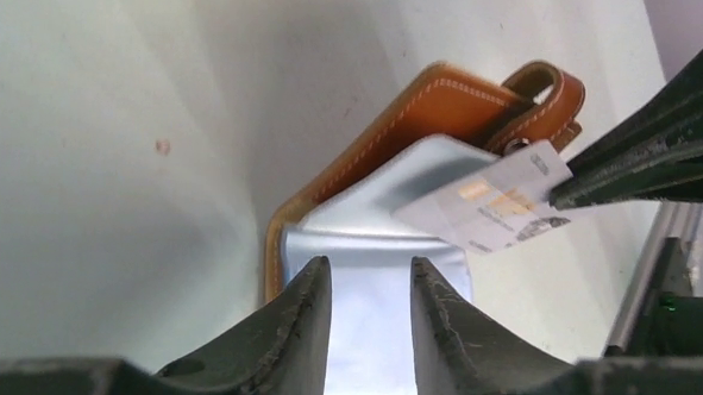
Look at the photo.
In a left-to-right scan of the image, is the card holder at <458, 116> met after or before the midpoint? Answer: After
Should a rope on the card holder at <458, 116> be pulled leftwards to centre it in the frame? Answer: Yes
